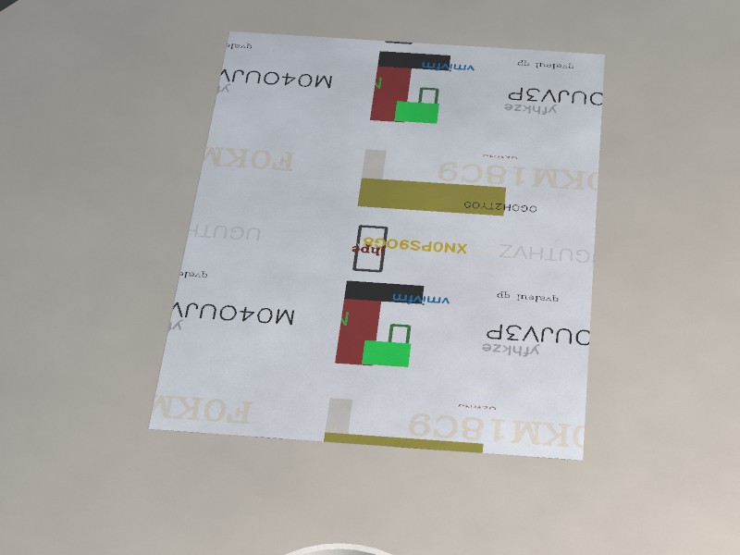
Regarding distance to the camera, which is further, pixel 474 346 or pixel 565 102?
pixel 565 102

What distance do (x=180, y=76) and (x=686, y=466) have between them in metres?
0.381

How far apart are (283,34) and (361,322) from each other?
0.226 metres

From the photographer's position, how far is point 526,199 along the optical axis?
1.413m

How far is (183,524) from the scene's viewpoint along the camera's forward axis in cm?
126.0

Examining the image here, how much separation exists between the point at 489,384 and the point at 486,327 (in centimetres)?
3.8

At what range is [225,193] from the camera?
4.647 feet

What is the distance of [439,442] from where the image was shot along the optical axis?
4.249 feet

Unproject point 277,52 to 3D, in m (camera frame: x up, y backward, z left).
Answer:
(0.125, -1.496, 0.051)

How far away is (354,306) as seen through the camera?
1.359 m

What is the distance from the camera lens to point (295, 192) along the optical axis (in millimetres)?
1417

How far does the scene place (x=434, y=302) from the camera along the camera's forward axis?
136.1 centimetres

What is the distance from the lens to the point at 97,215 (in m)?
1.406

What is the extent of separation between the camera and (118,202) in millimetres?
1412

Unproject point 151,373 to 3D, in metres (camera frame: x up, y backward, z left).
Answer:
(-0.047, -1.327, 0.108)

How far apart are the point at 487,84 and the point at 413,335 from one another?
193mm

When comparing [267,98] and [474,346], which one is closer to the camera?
[474,346]

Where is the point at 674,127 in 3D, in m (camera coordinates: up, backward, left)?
(0.081, -1.452, -0.165)

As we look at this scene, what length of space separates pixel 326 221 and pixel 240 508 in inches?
7.73

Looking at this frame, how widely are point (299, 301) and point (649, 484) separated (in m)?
0.207
